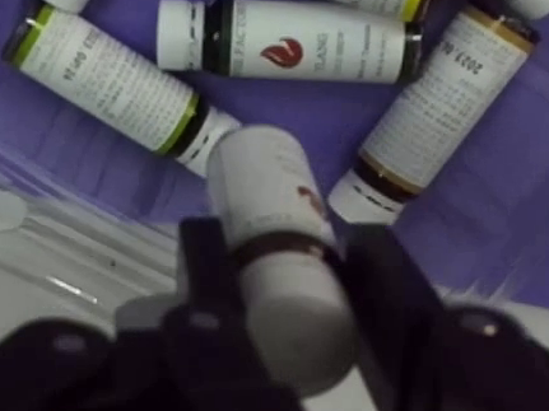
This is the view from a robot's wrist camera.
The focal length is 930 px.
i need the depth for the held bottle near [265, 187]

~0.188 meters.

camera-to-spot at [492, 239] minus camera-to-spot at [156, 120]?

~0.052 meters.

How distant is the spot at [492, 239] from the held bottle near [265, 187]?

~0.171 meters.

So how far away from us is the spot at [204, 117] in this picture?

~0.293 meters.

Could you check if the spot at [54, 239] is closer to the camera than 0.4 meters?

Yes.

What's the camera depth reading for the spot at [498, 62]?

~0.290 meters.

